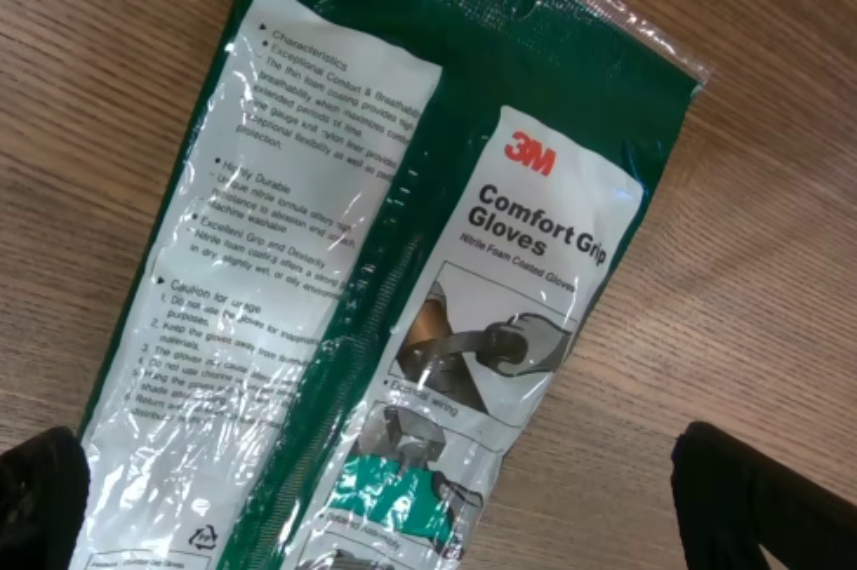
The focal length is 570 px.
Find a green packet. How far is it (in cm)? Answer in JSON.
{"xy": [445, 98], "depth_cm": 15.2}
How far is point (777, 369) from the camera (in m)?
0.226
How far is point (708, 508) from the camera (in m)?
0.079
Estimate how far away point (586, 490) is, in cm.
21.4
